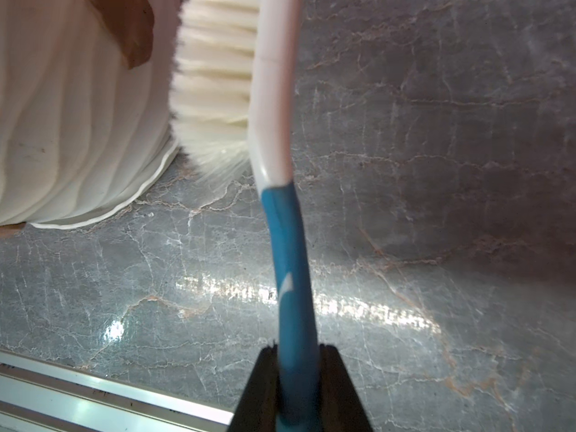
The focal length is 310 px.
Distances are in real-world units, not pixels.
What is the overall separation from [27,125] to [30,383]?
0.233 meters

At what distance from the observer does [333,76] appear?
7.18 inches

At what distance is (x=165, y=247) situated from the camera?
220mm

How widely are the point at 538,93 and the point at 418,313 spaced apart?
13.0 cm

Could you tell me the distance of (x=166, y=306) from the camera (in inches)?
8.85

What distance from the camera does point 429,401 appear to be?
0.188 m

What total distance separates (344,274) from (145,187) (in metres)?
0.144

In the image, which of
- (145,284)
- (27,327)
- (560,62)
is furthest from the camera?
(27,327)

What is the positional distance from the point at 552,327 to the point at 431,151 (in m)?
0.109

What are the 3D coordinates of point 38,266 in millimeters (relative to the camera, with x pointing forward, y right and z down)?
(250, -195, 36)

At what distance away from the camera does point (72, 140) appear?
14.1cm

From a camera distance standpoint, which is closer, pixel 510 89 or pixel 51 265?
pixel 510 89

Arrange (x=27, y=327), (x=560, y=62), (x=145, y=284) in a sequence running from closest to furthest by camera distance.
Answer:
(x=560, y=62) → (x=145, y=284) → (x=27, y=327)

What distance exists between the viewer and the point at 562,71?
0.506ft

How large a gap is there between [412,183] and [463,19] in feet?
0.292

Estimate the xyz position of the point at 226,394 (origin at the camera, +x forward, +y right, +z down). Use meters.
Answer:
(0.220, -0.041, 0.111)

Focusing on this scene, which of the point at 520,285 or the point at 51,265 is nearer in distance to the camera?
the point at 520,285

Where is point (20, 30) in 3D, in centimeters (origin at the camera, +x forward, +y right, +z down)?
(10.6, -9.4, -6.1)

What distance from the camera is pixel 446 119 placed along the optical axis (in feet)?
0.558

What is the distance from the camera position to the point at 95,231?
0.233 meters

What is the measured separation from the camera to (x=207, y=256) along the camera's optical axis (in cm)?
21.3

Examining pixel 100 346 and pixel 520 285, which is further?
pixel 100 346

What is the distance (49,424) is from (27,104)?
25.4cm
